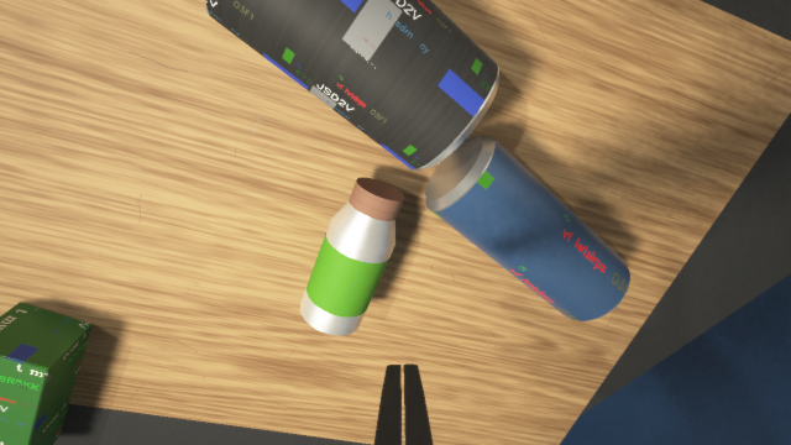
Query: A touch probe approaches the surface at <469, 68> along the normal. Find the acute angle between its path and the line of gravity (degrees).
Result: 38
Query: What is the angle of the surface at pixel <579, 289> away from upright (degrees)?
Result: 81
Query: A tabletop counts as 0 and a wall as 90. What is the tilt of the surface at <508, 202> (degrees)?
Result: 16
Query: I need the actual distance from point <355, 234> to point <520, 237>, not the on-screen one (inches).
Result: 4
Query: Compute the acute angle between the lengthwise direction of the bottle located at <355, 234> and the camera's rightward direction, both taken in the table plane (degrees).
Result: 68
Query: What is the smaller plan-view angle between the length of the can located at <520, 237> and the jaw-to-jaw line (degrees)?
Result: 41
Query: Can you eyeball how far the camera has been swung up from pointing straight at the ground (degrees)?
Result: 25
